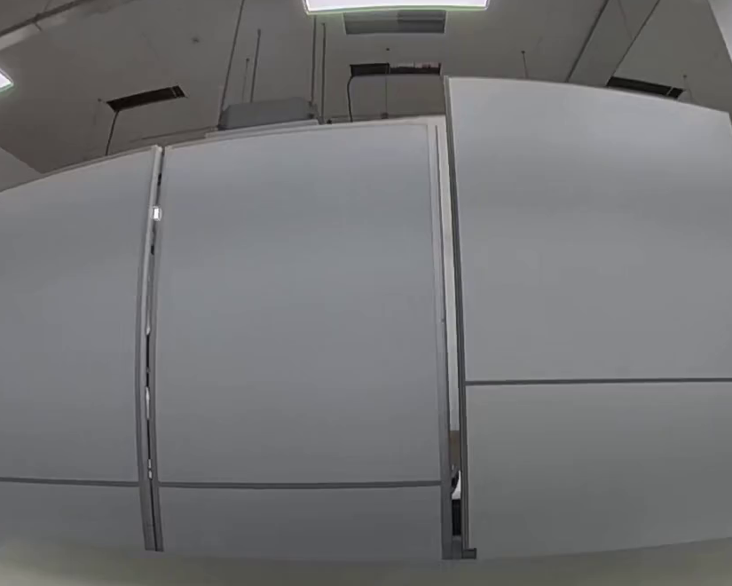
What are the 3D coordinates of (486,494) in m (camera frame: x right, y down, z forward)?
(0.368, 0.604, 1.417)

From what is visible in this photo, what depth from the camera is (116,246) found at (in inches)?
68.34

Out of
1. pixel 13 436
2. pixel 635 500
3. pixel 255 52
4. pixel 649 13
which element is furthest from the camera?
pixel 255 52

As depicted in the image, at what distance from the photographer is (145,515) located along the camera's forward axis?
1.50 metres

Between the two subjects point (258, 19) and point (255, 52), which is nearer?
point (258, 19)

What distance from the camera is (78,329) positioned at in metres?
1.68

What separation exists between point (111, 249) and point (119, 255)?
4.6 centimetres

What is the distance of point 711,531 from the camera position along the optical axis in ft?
4.32

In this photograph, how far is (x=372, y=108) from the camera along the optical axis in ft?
25.73

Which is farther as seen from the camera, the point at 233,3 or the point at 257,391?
the point at 233,3

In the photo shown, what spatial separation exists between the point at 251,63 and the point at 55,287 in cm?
587.1

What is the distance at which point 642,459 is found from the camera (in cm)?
140.3

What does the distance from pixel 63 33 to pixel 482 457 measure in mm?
6980

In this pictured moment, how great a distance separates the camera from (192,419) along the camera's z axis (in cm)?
156.8

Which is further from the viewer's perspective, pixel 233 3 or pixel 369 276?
pixel 233 3

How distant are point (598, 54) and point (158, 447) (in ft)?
21.84

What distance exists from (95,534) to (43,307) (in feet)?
2.86

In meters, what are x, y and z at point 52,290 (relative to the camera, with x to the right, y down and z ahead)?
(-1.195, -0.066, 1.725)

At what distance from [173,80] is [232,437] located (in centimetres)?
677.2

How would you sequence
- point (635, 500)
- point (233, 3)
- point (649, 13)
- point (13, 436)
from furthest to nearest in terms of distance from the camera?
point (233, 3) > point (649, 13) > point (13, 436) > point (635, 500)

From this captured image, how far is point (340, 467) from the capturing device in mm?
1494

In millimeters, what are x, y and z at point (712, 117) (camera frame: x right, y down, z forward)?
(1366, -800, 1702)

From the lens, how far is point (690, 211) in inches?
63.13
